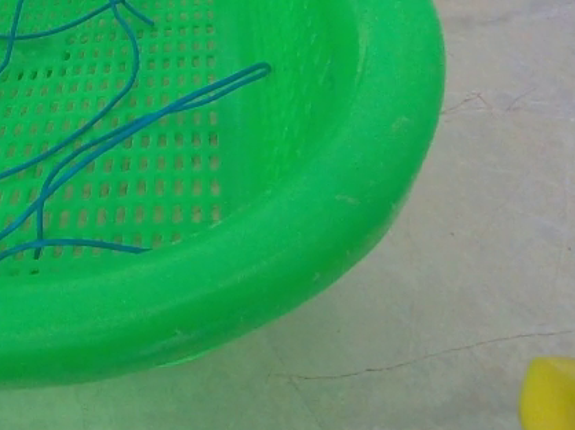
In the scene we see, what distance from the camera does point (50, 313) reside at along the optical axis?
6.5 centimetres

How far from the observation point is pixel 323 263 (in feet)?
0.244

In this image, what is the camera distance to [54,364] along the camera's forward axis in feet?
0.215

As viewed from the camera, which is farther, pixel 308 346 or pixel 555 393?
pixel 308 346

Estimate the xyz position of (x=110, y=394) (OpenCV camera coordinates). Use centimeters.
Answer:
(-5.1, 5.2, 15.5)

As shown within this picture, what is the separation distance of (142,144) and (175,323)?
5.91 inches

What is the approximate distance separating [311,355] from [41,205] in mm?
107

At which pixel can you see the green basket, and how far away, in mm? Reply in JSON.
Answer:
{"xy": [384, 129], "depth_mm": 83}

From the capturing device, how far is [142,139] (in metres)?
0.207

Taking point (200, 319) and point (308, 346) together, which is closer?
point (200, 319)

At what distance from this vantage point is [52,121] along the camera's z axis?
0.212 meters

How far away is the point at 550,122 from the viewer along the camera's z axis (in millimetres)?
220

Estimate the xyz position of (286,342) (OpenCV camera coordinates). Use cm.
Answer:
(0.0, 3.8, 16.5)

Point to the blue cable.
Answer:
(14, 171)

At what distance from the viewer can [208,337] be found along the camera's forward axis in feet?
0.231

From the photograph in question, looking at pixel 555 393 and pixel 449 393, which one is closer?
pixel 555 393

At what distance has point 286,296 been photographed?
7.3 centimetres

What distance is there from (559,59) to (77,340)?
0.244m

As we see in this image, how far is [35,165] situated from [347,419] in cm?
14.3
